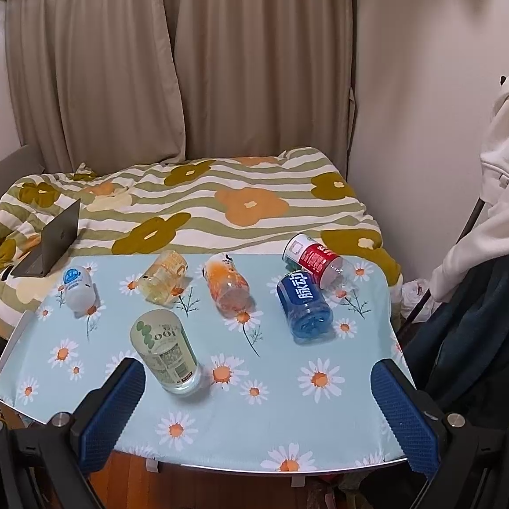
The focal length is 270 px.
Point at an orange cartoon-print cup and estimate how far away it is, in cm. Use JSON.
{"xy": [229, 288], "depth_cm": 40.4}
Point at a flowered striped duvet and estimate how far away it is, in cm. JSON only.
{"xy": [214, 204], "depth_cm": 99.4}
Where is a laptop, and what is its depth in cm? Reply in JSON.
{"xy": [58, 234], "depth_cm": 81.4}
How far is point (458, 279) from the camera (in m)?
0.26
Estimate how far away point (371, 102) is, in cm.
102.9
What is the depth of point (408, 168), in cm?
85.6
